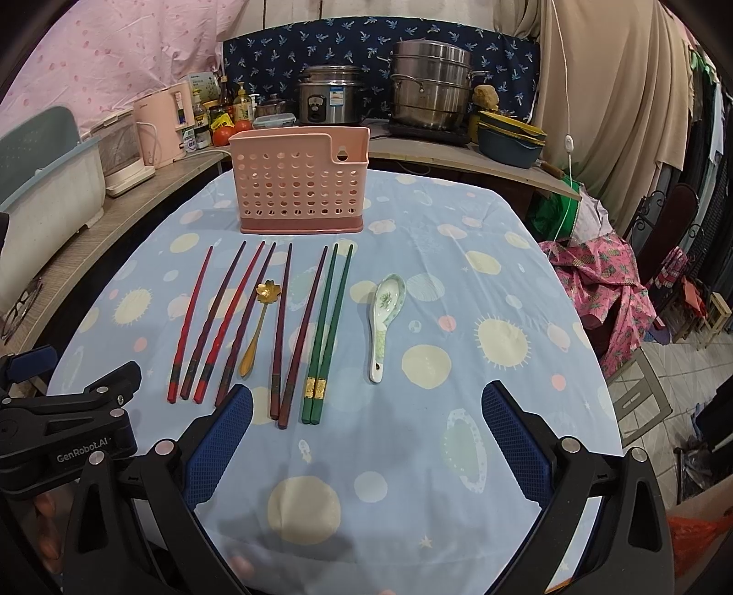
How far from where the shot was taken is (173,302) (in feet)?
0.937

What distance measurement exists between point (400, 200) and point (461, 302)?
270mm

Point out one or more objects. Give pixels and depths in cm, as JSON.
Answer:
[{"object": "pink perforated utensil holder", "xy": [299, 181], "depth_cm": 33.8}, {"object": "white ceramic spoon", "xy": [385, 321], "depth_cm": 28.8}, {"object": "gold flower spoon", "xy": [259, 323], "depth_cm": 27.7}, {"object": "blue planet-print cloth", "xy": [458, 389], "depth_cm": 23.7}]

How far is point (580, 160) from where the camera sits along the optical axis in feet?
2.961

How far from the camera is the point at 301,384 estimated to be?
233 millimetres

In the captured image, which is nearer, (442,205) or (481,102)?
(442,205)

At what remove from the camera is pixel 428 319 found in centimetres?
29.3

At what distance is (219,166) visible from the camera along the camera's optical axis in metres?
0.663

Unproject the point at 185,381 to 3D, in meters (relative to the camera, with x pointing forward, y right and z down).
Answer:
(0.219, -0.170, 0.069)

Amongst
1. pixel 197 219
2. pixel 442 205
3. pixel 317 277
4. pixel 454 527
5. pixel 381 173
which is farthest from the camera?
pixel 381 173

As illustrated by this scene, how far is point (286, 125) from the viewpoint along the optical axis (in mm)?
787

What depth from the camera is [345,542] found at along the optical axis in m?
0.145

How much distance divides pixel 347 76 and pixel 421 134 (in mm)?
359

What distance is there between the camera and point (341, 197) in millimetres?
367

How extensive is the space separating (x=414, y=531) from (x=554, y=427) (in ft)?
0.518

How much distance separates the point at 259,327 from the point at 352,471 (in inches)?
6.58

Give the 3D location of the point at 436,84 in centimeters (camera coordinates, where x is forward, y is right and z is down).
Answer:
(66.1, 21.3, -69.4)
